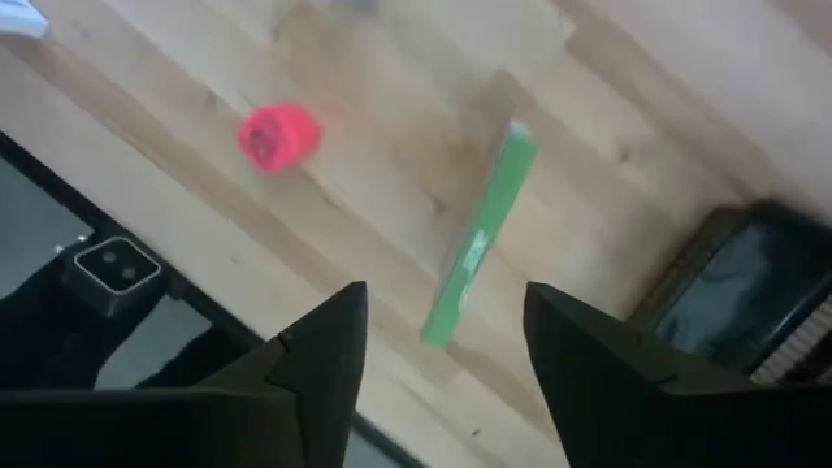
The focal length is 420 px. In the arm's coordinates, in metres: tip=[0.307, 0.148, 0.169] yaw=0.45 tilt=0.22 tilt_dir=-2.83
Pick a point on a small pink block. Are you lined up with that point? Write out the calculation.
Small pink block: at (277, 137)
Spot straight below the gripper: (488, 173)
Error right in the picture ≈ -0.123 m
Error up in the picture ≈ 0.026 m
Picture right, in the arm's axes = (cos(yaw), sin(yaw)) = (cos(0.45), sin(0.45)) = (0.900, 0.435)
Picture up, in the arm's axes = (-sin(yaw), cos(yaw)) = (-0.435, 0.900)
Move = error right × picture right + error up × picture up = -0.123 × (0.900, 0.435) + 0.026 × (-0.435, 0.900) = (-0.122, -0.030) m
Target = tip + move = (0.307, 0.148) + (-0.122, -0.030) = (0.185, 0.118) m
Length of the move = √((-0.122)² + (-0.030)²) = 0.126 m
Lined up (within 0.02 m)? 0.126 ≥ 0.02, so no
